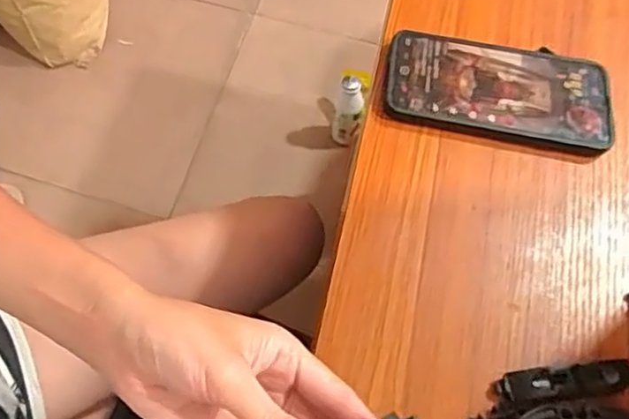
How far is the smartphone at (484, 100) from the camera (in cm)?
48.5
